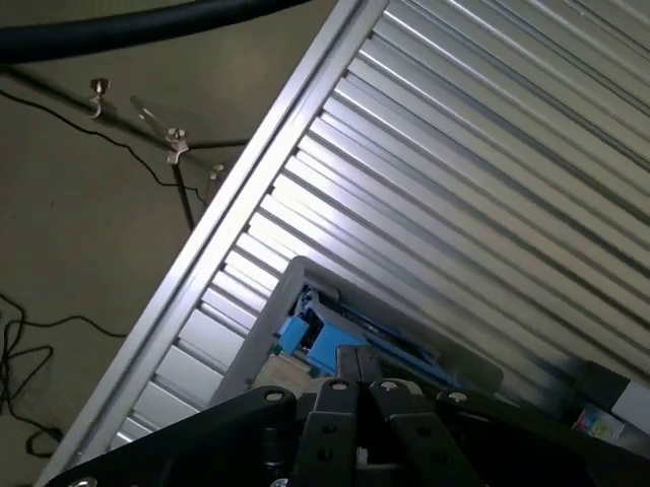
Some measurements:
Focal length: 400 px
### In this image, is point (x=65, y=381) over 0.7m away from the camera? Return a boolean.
true

